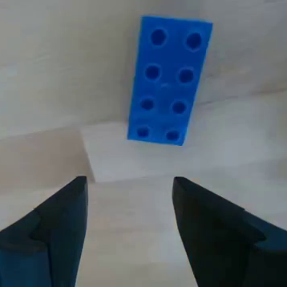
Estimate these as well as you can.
Q: What width must the gripper clear to close on the long blue studded plastic brick seen at column 170, row 81? A rough figure will do.
A: Approximately 3 cm.
Q: Give me a length estimate for the long blue studded plastic brick seen at column 170, row 81. A rough figure will do.
A: Approximately 6 cm.
